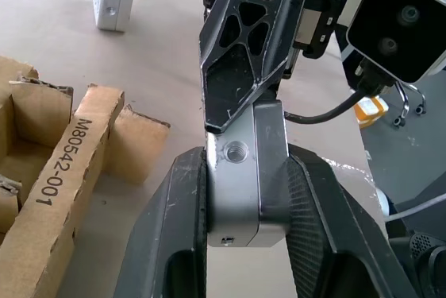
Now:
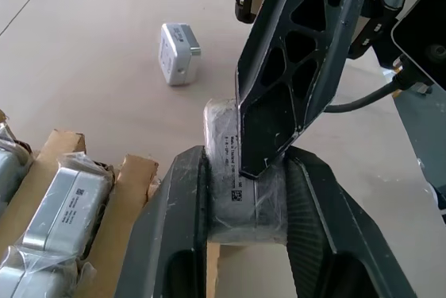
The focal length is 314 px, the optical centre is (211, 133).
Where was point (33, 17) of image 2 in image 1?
out of view
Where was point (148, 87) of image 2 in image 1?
[72, 26]
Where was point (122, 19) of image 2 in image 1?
out of view
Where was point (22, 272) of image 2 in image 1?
out of view
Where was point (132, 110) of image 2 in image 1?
[45, 44]
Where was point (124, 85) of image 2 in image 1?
[44, 19]
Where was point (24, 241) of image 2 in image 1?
out of view
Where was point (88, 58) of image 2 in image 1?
out of view
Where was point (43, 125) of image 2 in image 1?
out of view
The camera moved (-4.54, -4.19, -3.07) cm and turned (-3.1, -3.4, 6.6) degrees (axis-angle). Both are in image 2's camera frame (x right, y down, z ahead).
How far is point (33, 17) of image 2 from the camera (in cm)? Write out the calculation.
Same point in image 1: out of view, so can't triangulate
Depth by eye ≈ 28.0 cm
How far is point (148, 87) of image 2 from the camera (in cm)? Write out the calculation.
Same point in image 1: (72, 26)
Lens distortion: small
Without the rotation = (72, 26) rotated by (3.1, 3.4, -6.6) degrees = (79, 25)
Shift in x = 79 − 148 = -69 px
Pixels from centre = 79 − 211 = -132 px
Depth = (focal length × move right − pixels from centre × move ahead) ÷ shift = (314 × (-4.54) − (-132) × (-3.07)) ÷ (-69) = (-1425.56 − 405.24) ÷ (-69) = -1830.8 ÷ (-69) = 26.5 cm
